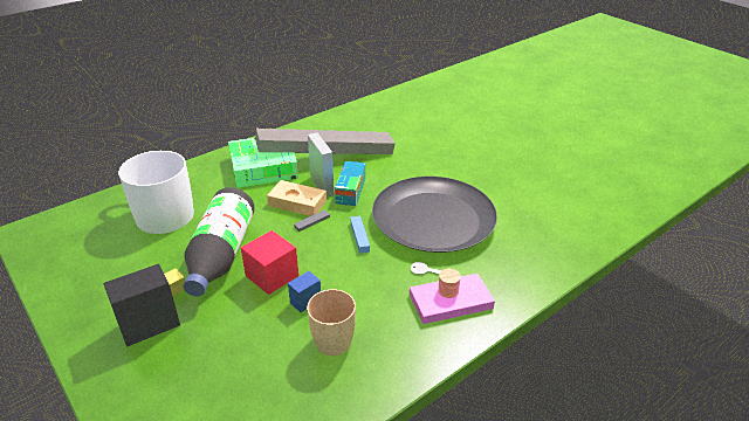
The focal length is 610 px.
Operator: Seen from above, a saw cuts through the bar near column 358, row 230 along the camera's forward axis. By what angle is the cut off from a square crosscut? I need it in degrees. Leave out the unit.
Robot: 78
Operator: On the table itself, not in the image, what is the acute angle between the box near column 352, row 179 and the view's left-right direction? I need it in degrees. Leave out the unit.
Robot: 80
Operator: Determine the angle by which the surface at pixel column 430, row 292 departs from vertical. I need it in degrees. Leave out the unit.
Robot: 90
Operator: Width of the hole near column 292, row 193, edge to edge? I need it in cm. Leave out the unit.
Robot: 2.4
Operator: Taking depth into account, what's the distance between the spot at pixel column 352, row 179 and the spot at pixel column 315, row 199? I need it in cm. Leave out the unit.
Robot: 7.4
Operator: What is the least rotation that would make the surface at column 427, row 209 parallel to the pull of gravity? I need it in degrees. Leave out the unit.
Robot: 90
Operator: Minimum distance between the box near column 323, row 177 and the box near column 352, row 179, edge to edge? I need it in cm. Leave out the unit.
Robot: 0.8
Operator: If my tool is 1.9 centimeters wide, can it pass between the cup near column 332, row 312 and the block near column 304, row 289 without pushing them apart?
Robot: Yes
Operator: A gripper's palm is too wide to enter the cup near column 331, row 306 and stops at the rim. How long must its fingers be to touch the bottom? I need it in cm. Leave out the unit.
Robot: 5.9
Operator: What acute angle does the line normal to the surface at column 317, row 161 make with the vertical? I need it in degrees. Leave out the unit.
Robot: 90
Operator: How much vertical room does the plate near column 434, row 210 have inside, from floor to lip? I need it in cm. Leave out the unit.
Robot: 1.7
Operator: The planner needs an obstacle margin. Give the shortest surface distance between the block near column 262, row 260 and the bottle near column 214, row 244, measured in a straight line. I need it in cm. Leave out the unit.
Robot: 1.5
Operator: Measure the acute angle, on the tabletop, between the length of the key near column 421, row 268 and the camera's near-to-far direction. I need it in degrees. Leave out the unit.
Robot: 74
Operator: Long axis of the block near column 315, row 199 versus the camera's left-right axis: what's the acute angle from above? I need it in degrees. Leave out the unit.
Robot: 21
